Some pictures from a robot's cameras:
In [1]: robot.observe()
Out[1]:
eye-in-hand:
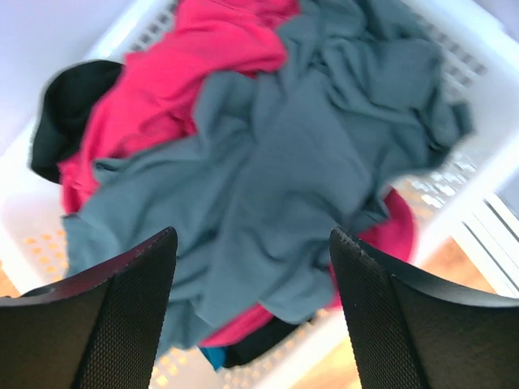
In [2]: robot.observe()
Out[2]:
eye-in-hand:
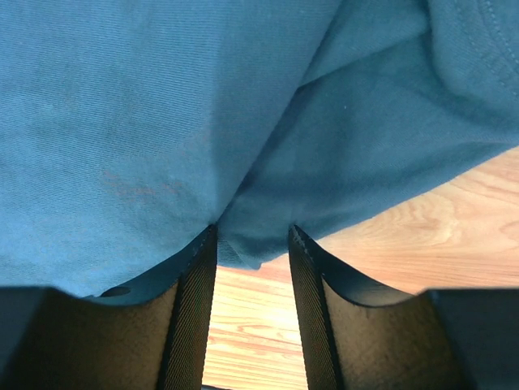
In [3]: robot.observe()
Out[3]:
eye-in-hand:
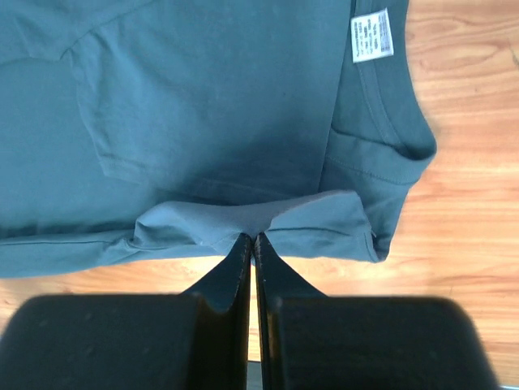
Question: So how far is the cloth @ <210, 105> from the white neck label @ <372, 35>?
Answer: 4.9 inches

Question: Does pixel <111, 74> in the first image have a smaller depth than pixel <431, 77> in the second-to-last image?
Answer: no

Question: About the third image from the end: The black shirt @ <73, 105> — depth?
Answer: 8.8 inches

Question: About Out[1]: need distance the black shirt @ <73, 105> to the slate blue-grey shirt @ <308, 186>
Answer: 6.9 inches

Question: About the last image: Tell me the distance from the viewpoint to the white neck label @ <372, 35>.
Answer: 7.9 inches

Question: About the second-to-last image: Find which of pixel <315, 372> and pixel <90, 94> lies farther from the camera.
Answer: pixel <90, 94>

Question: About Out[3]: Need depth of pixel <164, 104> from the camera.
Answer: 10.1 inches

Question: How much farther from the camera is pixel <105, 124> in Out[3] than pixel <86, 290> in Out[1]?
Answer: 7.9 inches

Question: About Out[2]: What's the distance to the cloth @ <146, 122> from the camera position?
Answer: 4.4 inches

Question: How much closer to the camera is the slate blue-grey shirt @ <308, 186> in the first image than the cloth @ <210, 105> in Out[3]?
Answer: 2.4 inches

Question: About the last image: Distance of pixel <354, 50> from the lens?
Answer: 8.2 inches

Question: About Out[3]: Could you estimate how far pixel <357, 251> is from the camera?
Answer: 10.8 inches

